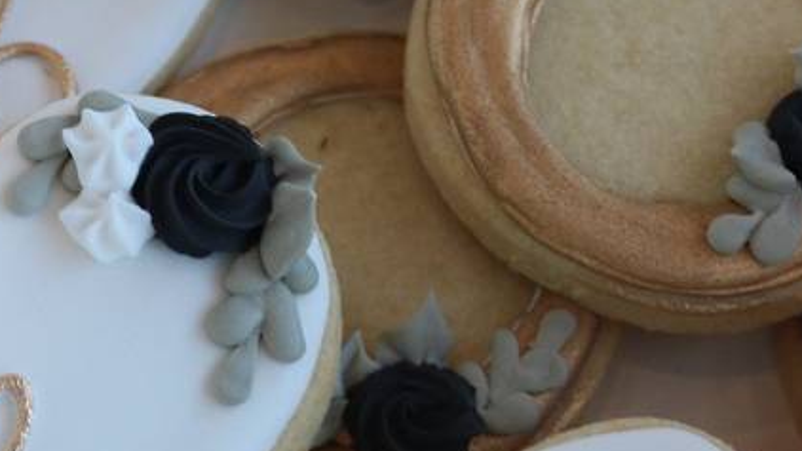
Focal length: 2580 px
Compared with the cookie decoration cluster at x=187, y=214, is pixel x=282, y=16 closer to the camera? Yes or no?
No.
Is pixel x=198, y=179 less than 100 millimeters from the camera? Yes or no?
No.
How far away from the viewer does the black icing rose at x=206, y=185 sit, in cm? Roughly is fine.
Around 27 centimeters.
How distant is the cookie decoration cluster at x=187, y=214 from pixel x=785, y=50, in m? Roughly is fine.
0.08 meters
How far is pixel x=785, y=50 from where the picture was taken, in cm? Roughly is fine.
Around 30 centimeters.
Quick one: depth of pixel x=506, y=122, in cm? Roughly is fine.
Around 29 centimeters.
